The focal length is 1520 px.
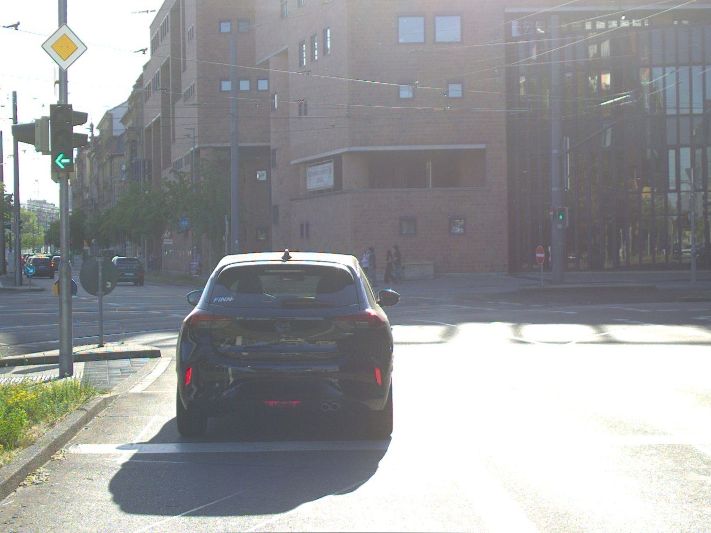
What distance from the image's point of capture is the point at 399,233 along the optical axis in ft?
245

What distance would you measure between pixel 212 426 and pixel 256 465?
3.99 ft

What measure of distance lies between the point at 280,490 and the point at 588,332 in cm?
1831

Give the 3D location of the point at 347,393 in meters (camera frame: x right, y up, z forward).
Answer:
(-0.06, -0.93, 11.16)

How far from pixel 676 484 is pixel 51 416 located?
5.23 meters

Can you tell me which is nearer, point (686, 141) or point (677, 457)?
point (677, 457)

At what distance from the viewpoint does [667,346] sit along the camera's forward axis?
23.4 meters

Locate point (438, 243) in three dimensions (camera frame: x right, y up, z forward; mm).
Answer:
(4067, 1132, 74704)

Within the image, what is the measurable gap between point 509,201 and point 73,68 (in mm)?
57550

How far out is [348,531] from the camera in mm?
8118

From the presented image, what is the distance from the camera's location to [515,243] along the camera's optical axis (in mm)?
74570

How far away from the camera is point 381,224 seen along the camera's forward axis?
7476 centimetres

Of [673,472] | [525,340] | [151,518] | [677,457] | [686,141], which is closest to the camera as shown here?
[151,518]

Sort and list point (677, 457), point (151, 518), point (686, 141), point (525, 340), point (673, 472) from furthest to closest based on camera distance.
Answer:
point (686, 141), point (525, 340), point (677, 457), point (673, 472), point (151, 518)

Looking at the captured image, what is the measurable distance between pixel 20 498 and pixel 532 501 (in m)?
3.07

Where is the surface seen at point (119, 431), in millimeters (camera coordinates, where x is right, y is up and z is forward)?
(-1910, -1332, 12310)

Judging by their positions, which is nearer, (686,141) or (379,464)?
(379,464)

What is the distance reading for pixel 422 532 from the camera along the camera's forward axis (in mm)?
8161

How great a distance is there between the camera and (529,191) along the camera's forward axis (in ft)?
246

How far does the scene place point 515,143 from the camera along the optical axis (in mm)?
74538

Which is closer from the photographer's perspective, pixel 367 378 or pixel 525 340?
pixel 367 378

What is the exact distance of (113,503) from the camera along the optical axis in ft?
29.4

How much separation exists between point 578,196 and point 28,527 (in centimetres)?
6674
